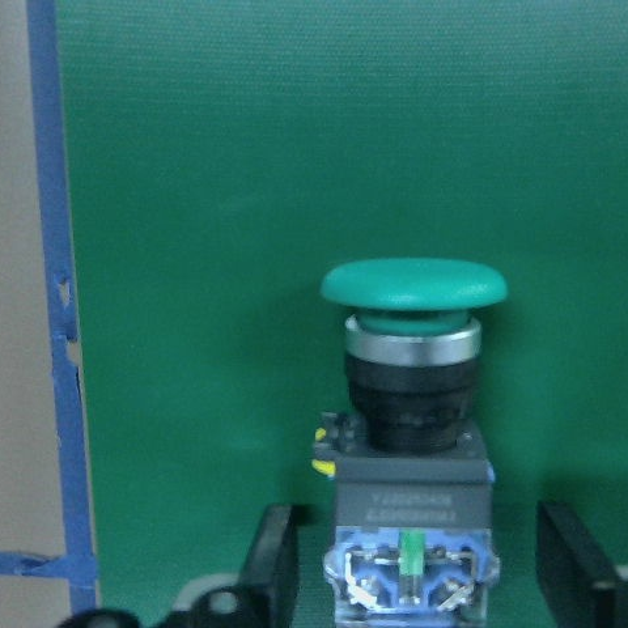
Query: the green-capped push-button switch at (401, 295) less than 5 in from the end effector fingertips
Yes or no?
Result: yes
